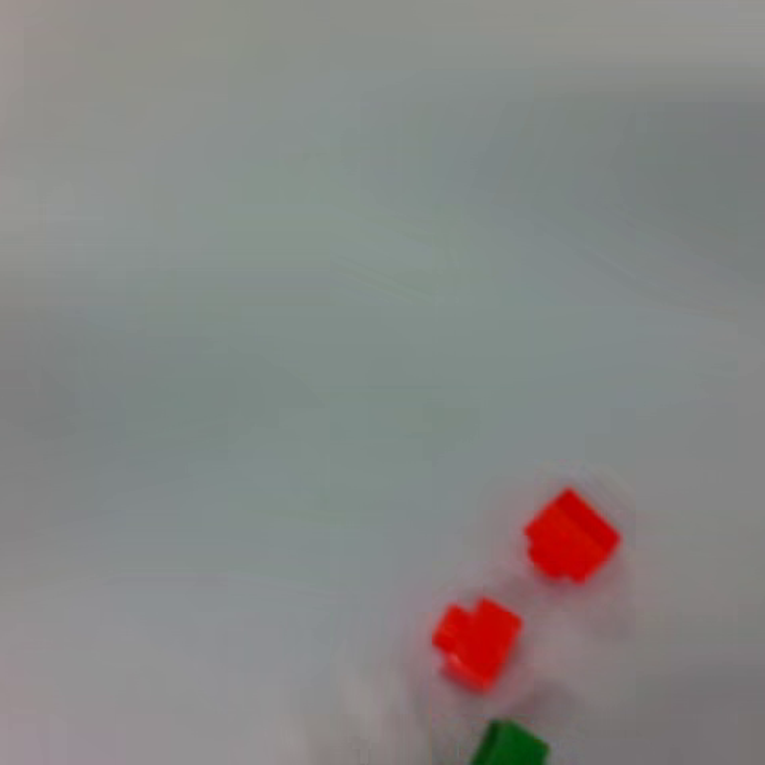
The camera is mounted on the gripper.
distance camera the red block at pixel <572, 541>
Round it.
Somewhere near 20 cm.
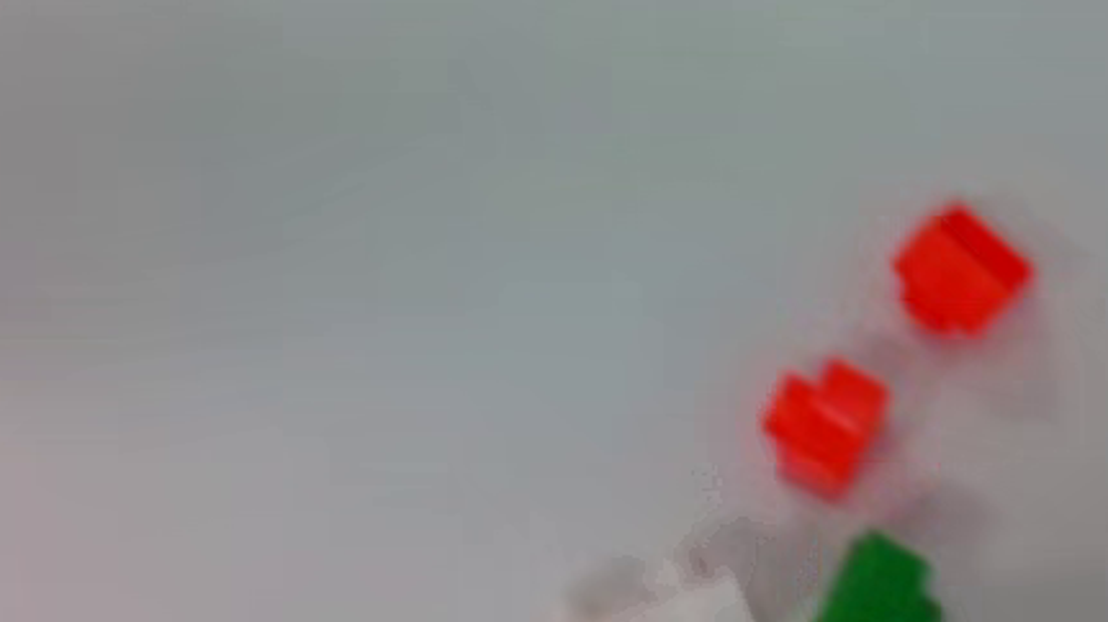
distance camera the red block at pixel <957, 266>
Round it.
Somewhere near 22 cm.
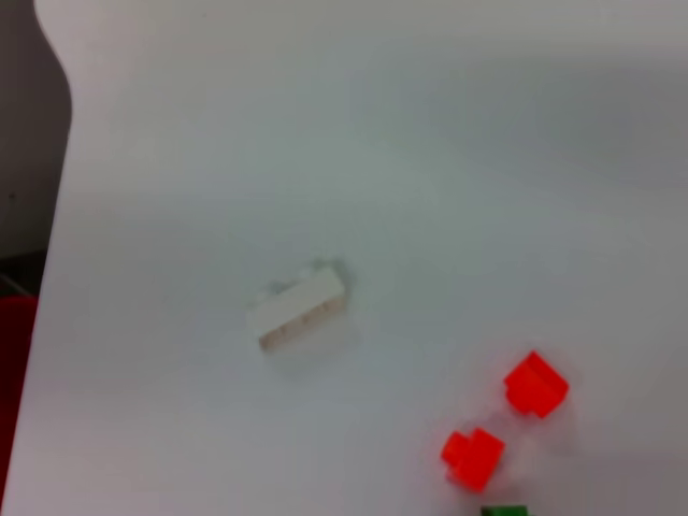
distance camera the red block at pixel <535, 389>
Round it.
Somewhere near 20 cm.
